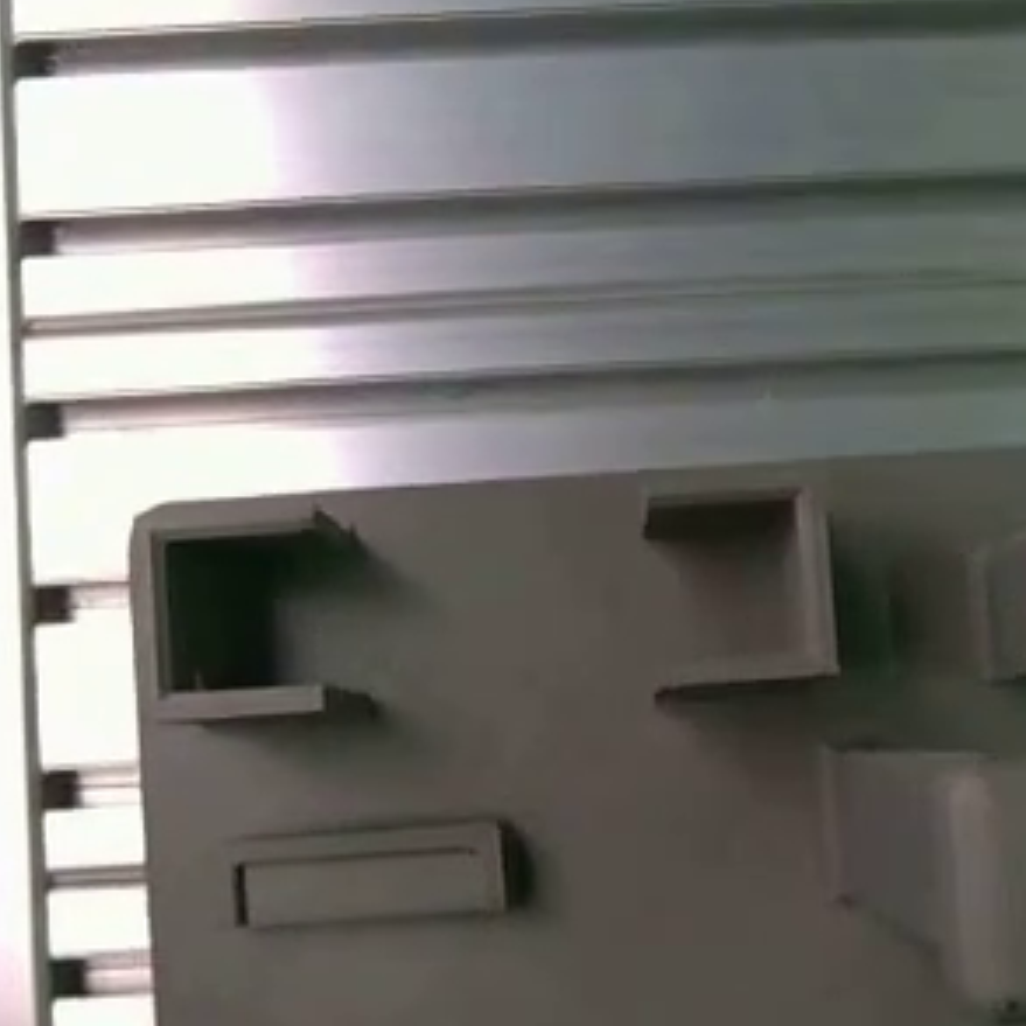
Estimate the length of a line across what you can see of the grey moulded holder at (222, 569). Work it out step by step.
Actual size ≈ 4.0 cm
Edge pixels: (244, 502), (256, 718)
Size in pixels = √((256 − 244)² + (718 − 502)²) = 216 px
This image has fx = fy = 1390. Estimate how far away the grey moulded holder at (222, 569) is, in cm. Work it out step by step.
Depth = focal length × actual size / size in pixels = 1390 × 4.0 / 216 = 25.7 cm
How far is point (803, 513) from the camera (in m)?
0.254
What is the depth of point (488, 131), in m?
0.300
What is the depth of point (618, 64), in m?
0.301
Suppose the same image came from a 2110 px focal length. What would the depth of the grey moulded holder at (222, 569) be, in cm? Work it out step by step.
Depth = focal length × actual size / size in pixels = 2110 × 4.0 / 216 = 39.1 cm
